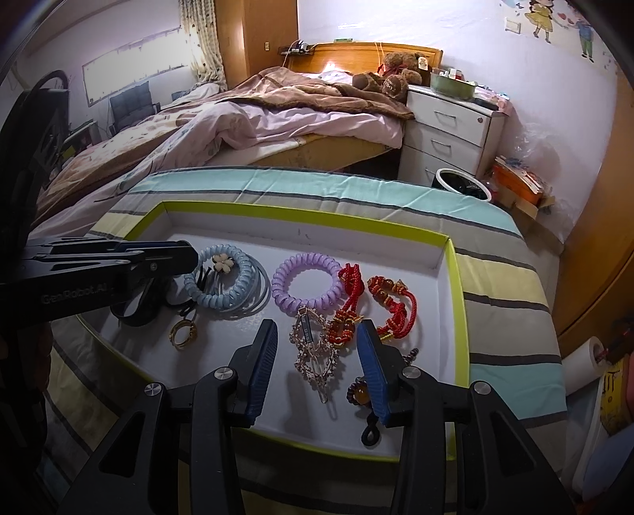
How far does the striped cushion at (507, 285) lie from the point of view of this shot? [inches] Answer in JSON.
{"result_in": 6.6}
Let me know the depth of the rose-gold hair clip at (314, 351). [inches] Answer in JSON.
{"result_in": 5.4}
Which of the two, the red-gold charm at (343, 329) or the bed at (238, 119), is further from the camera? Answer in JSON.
{"result": "bed"}
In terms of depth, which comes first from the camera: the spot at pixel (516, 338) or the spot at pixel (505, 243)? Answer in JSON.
{"result": "spot at pixel (516, 338)"}
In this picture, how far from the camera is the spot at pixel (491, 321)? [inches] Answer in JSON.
{"result_in": 5.8}
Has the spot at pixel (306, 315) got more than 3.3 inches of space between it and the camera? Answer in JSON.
{"result": true}
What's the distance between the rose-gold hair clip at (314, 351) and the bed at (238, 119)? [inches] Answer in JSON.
{"result_in": 27.9}
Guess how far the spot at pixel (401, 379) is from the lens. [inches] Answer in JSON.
{"result_in": 2.9}
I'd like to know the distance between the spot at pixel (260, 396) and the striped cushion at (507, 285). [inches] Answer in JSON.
{"result_in": 8.4}
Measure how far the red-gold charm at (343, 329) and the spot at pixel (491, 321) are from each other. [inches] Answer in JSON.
{"result_in": 4.6}
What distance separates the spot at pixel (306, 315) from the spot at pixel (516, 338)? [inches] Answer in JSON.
{"result_in": 6.4}
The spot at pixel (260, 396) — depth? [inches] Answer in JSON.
{"result_in": 3.1}
